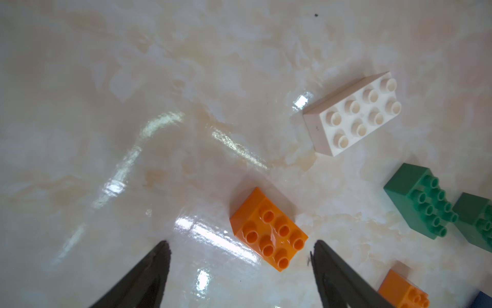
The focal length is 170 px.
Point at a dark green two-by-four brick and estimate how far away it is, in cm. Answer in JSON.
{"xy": [417, 196], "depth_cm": 14.2}
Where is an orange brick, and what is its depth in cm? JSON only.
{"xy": [264, 228], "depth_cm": 11.9}
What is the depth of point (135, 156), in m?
0.11
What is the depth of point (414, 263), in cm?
18.9
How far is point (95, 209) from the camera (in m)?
0.11
